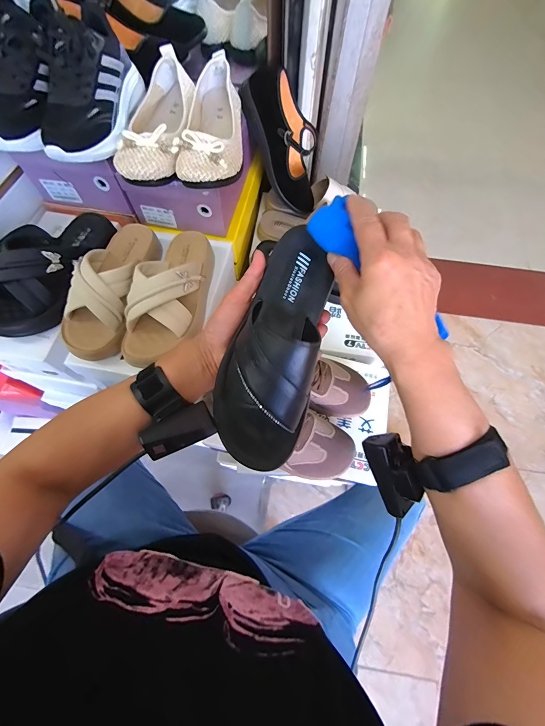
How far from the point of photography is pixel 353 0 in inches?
22.99

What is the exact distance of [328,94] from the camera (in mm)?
732

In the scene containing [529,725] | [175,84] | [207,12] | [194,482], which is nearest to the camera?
[529,725]

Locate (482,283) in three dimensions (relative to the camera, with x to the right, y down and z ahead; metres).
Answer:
(0.913, -0.343, 1.328)

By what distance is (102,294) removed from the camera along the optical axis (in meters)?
0.431

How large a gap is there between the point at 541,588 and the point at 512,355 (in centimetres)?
127.8

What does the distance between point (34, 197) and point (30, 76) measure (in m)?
0.198

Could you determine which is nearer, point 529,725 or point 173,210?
point 529,725

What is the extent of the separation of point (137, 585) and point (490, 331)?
1435 millimetres

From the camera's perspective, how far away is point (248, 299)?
12.64 inches

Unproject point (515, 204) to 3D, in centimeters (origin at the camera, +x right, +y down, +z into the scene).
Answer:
(122.7, -80.0, 153.7)

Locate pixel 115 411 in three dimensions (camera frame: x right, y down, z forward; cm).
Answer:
(-15.6, 4.9, 30.7)

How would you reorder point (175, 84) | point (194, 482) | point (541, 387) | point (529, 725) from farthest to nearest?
point (541, 387) > point (194, 482) > point (175, 84) > point (529, 725)

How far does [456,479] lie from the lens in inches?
9.02

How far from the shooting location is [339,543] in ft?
1.652

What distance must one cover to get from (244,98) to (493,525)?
2.282ft

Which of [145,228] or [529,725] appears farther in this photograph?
[145,228]

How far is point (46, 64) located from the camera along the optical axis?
0.428m

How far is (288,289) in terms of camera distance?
12.23 inches

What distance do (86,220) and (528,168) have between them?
225.3cm

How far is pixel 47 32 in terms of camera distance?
411mm

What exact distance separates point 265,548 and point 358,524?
6.67 inches

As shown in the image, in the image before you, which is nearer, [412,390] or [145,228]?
[412,390]
